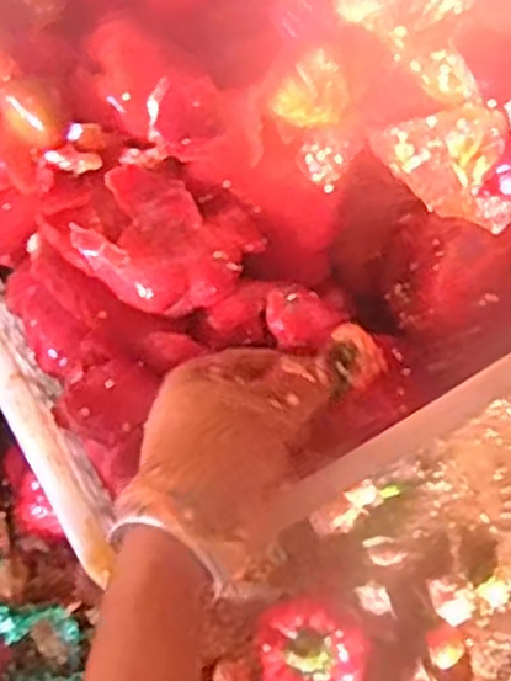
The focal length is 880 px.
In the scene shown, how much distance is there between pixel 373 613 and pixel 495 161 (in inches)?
15.98

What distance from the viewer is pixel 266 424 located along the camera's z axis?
408 millimetres

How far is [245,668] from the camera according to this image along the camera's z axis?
0.673 m

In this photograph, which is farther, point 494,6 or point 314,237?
point 314,237

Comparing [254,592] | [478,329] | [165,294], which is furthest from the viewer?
[254,592]

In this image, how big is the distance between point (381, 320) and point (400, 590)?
22.2cm

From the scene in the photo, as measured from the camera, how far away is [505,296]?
0.528m

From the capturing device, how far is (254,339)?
51.5 cm

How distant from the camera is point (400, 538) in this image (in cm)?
70.0

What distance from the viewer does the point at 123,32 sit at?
0.545 metres

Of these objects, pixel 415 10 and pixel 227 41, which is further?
pixel 227 41

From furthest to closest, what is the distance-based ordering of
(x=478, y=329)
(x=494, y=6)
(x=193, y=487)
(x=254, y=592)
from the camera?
(x=254, y=592)
(x=478, y=329)
(x=193, y=487)
(x=494, y=6)

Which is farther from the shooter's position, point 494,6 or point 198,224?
point 198,224

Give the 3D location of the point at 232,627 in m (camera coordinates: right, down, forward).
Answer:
(-0.018, 0.212, 0.694)

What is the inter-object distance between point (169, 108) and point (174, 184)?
47mm

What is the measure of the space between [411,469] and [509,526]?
8.6 cm

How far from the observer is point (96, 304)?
1.675 ft

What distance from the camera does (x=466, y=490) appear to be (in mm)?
723

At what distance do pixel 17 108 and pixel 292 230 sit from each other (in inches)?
7.11

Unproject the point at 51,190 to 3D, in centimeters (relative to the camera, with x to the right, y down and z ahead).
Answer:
(-12.2, -9.0, 51.9)

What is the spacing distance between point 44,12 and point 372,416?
12.81 inches

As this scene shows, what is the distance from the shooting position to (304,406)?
421mm

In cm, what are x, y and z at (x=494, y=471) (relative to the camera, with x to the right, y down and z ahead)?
(19.2, 10.3, 73.2)
